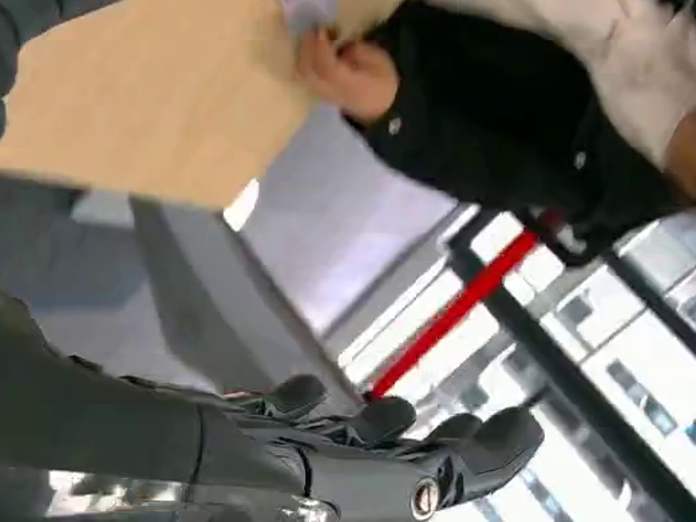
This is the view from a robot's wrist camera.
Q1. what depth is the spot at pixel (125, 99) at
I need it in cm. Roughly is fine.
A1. 54 cm

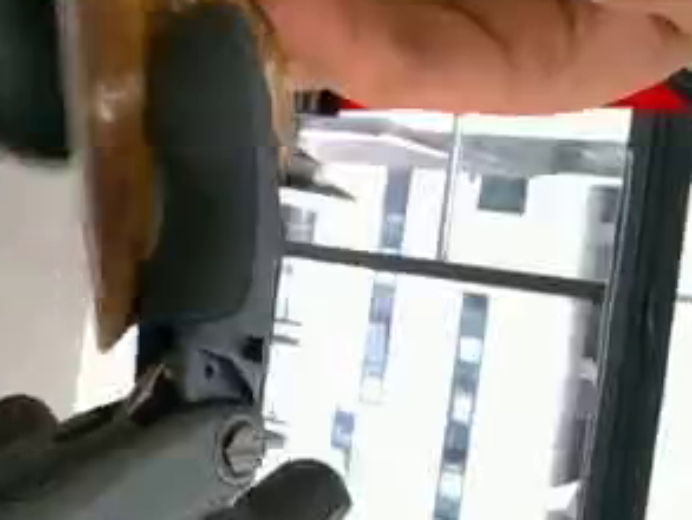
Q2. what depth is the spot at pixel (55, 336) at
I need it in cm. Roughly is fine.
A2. 327 cm

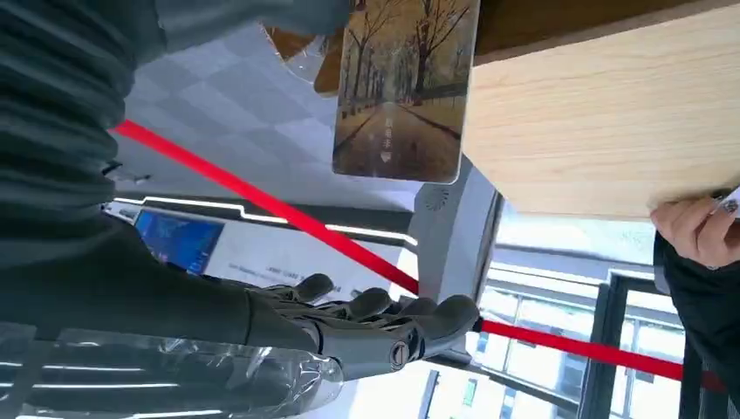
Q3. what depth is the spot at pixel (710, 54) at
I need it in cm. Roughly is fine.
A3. 24 cm

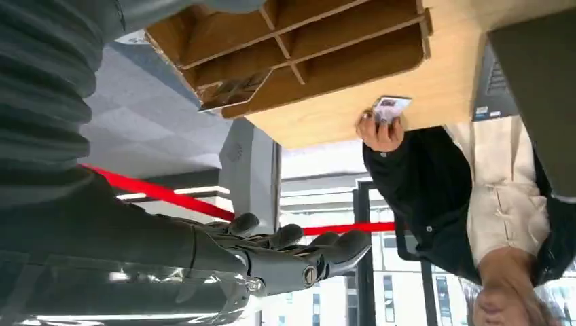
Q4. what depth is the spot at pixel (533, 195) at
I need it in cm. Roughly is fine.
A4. 70 cm

